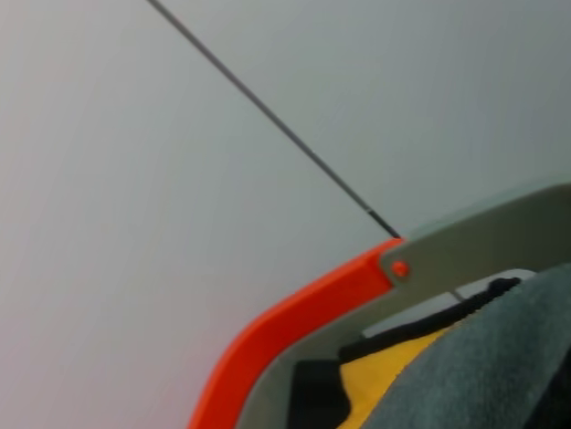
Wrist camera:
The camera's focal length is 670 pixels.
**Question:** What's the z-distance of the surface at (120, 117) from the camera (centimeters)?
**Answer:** Close to 33.0 cm.

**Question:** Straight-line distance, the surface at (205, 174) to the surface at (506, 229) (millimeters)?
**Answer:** About 153 mm.

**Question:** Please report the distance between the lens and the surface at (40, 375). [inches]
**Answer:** It's about 12.6 in away.

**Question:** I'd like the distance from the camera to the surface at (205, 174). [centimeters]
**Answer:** Depth: 34.7 cm.

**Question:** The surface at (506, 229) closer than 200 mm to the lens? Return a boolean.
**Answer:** False

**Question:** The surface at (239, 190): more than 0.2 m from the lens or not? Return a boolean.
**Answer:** True

